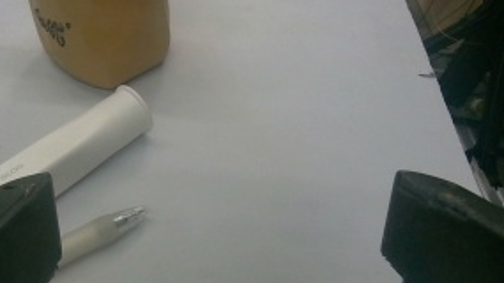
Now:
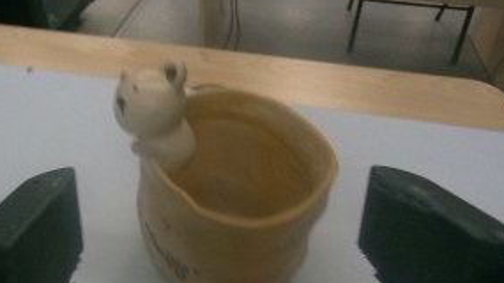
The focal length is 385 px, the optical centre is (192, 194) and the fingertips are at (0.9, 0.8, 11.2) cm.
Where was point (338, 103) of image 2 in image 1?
out of view
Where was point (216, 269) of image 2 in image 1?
[81, 14]
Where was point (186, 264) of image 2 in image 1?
[60, 20]
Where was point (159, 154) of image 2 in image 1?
out of view
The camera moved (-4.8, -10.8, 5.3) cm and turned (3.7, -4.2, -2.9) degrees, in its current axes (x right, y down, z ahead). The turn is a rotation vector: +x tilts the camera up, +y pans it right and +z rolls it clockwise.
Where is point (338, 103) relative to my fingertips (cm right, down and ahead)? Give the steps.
Match in image 1: out of view, so can't triangulate
Depth by eye ≈ 32.1 cm
Right of the camera = (x - centre x) · depth / focal length = (338 - 192) · 32.1 / 385 = 12.2 cm
Down from the camera = (y - centre y) · depth / focal length = (103 - 194) · 32.1 / 385 = -7.6 cm
From the fingertips = (right, down, depth) - fingertips = (12.2, -7.6, 32.1) - (0.9, 0.8, 11.2) = (11.3, -8.4, 20.9) cm
Between the fingers? no
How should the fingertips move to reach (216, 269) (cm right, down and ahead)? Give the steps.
Match in image 1: (81, 14)
Lens distortion: small
With the camera's turn undone = (81, 14) rotated by (-3.7, 4.2, 2.9) degrees = (122, 42)
Shift in y = 42 - 269 = -227 px
Pixels from centre = 42 - 194 = -152 px
Depth = (focal length · move down - pixels from centre · move ahead) / shift = (385 · (-10.8) - (-152) · 5.3) / (-227) = (-4158 - (-805.6)) / (-227) = -3352.4 / (-227) = 14.8 cm
Right of the camera = (x - centre x) · depth / focal length = (216 - 192) · 14.8 / 385 = 0.9 cm
Down from the camera = (y - centre y) · depth / focal length = (269 - 194) · 14.8 / 385 = 2.9 cm
From the fingertips = (right, down, depth) - fingertips = (0.9, 2.9, 14.8) - (0.9, 0.8, 11.2) = (0.0, 2.1, 3.6) cm
Between the fingers? no
